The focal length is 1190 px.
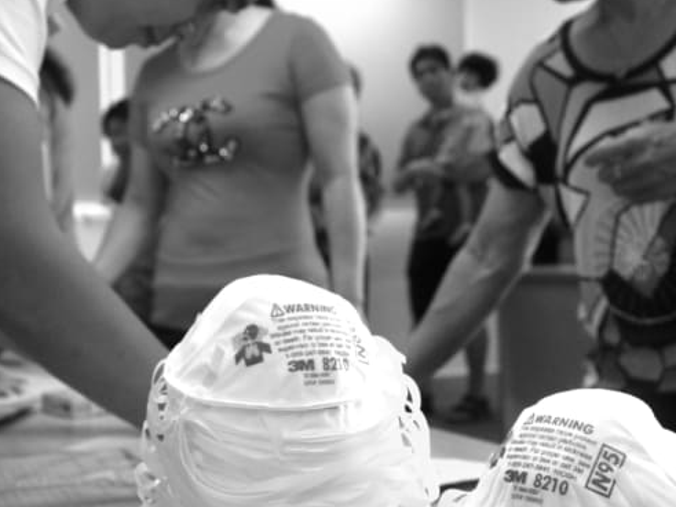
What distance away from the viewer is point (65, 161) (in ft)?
8.88

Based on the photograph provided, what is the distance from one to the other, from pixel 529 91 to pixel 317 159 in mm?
558

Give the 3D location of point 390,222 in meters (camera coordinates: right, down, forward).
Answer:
(0.27, -0.16, 6.24)

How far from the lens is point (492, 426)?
16.5ft

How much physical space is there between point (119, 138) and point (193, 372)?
4087 millimetres

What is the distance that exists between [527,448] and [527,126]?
0.98 m

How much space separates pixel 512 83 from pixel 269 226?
0.56 metres

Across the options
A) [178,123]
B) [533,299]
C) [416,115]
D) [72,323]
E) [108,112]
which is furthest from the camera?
[416,115]

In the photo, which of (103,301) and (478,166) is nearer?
(103,301)

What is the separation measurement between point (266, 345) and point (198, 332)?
5 cm

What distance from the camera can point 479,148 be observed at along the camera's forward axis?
5.17 meters

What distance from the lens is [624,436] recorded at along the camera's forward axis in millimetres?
537

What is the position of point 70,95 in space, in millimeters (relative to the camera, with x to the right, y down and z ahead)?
(-670, -395, 2980)

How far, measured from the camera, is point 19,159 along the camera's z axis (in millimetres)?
851

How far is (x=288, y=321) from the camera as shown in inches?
24.3

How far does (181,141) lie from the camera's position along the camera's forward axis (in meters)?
1.92

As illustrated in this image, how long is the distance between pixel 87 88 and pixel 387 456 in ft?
18.1

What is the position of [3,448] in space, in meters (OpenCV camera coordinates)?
(-0.37, 0.22, 1.33)

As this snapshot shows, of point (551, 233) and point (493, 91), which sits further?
point (493, 91)

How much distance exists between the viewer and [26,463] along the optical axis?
1.20 metres

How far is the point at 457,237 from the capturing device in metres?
5.00

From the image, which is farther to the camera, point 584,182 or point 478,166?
point 478,166

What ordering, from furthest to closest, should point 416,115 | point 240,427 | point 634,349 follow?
point 416,115
point 634,349
point 240,427
